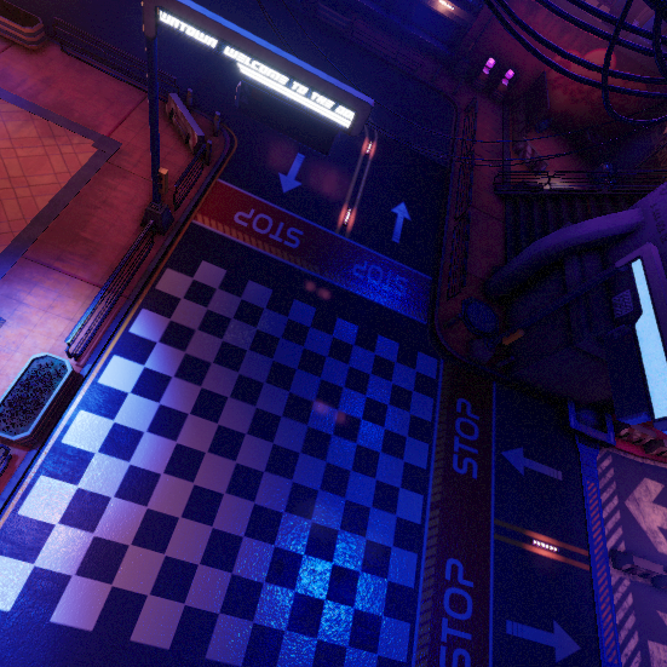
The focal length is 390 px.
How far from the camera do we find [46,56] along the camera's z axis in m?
15.7

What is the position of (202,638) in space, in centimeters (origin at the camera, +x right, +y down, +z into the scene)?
(-325, 758, 934)

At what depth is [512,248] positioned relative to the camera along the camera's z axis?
69.0 ft

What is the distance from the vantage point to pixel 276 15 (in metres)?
23.8

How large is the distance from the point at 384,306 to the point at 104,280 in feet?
34.0

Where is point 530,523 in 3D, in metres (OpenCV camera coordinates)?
(7.21, 6.97, 14.22)

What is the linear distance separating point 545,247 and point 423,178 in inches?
330

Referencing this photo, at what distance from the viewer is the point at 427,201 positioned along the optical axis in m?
20.8

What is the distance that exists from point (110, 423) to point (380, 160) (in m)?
17.9

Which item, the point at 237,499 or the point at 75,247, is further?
the point at 75,247

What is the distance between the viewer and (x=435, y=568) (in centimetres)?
1221

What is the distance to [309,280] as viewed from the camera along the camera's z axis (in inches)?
614

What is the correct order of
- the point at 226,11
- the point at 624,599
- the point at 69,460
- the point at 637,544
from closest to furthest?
1. the point at 69,460
2. the point at 624,599
3. the point at 637,544
4. the point at 226,11

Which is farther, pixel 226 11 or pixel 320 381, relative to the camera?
pixel 226 11

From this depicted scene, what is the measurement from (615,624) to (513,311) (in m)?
12.2

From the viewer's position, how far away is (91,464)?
33.2 ft

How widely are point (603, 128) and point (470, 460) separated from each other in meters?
29.1

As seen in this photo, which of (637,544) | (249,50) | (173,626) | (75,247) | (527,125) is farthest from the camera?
(527,125)

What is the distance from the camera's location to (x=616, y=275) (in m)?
14.2

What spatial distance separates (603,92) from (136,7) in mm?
21743

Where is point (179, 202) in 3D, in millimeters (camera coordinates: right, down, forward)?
(-5844, -4943, 14667)

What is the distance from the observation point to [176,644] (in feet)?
29.9

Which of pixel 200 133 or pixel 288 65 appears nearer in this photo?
pixel 288 65
